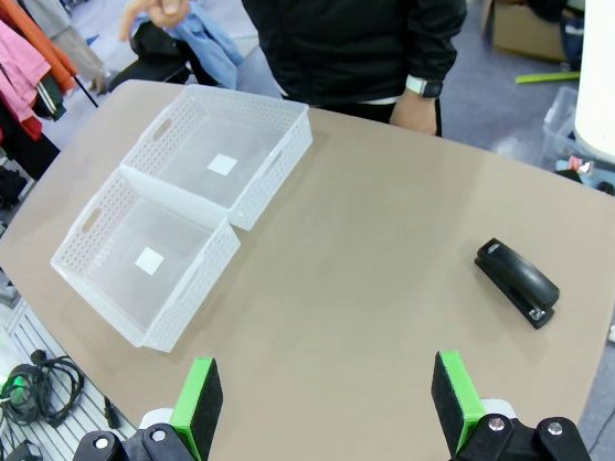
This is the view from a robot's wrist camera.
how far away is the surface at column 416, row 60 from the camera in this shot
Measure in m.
0.616 meters
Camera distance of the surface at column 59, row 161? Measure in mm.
900 millimeters
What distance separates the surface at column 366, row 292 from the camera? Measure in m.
0.502 meters
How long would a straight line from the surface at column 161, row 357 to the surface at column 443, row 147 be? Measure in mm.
523 millimeters
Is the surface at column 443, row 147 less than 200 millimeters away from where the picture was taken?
no
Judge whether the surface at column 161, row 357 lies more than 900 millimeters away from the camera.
no
